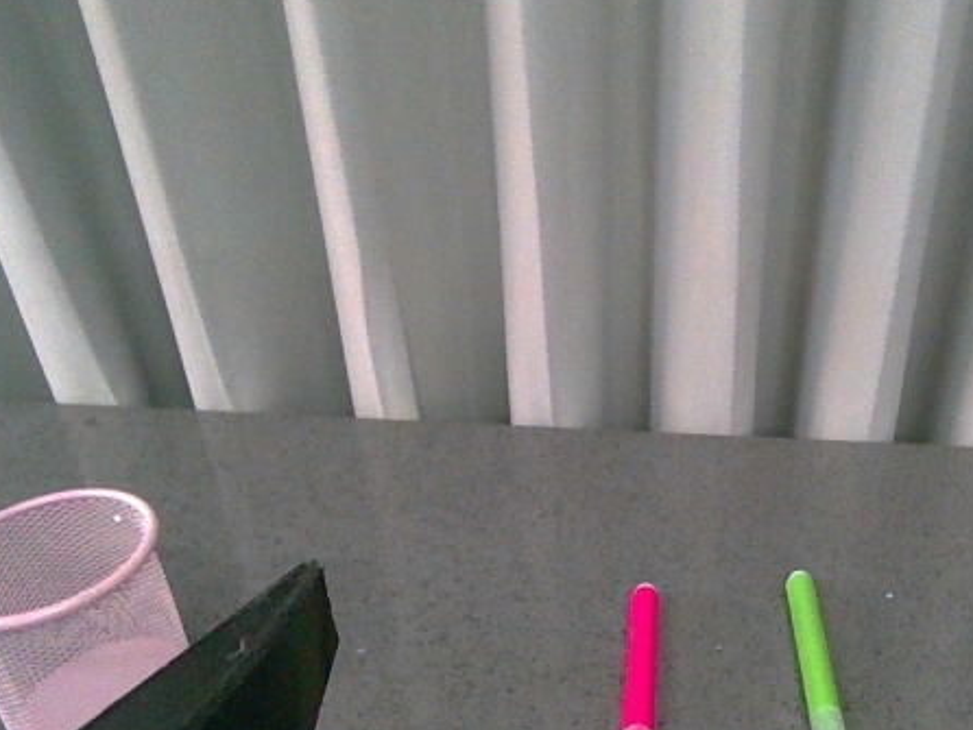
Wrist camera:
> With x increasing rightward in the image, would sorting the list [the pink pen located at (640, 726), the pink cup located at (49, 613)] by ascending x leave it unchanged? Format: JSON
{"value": "no"}
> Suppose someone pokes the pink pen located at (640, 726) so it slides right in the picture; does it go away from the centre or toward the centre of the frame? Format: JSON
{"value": "away from the centre"}
